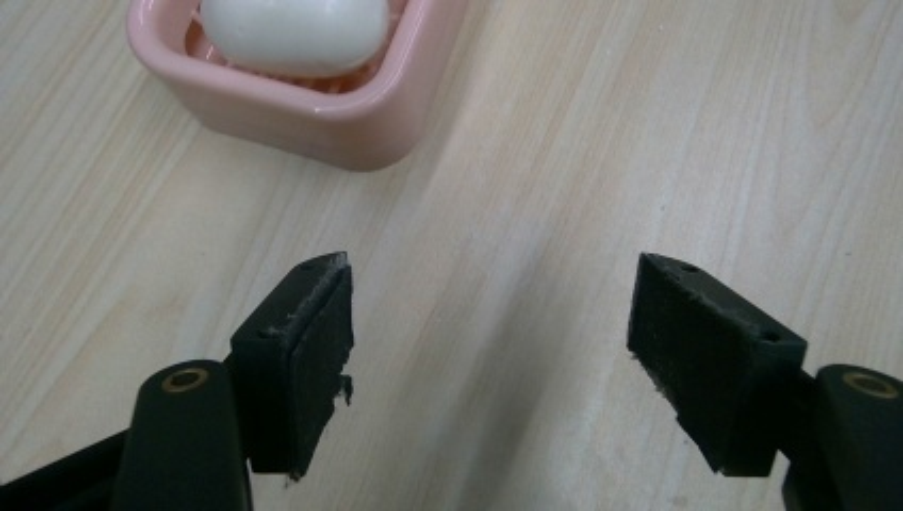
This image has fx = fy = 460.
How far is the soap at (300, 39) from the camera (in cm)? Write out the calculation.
Actual size ≈ 4.7 cm
Edges: (209, 39), (384, 39)
Size in pixels = 384 - 209 = 175 px
Depth = focal length * actual size / size in pixels = 460 * 4.7 / 175 = 12.4 cm
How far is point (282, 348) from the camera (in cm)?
6.7
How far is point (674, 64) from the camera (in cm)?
16.0
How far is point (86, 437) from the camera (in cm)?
13.9
